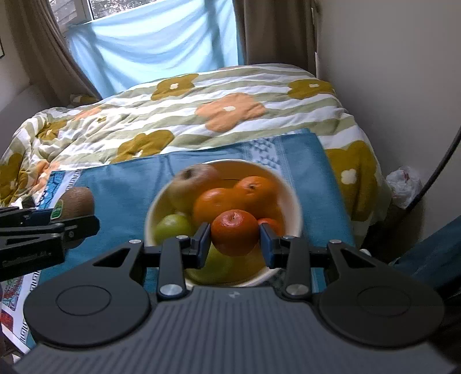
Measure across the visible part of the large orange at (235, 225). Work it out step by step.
Real size ≈ 3.1 cm
Opposite edges: (235, 209), (235, 256)
Size in the image = 256 - 209 = 47 px
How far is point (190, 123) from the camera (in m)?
0.833
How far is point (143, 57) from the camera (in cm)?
133.6
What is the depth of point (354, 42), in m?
0.745
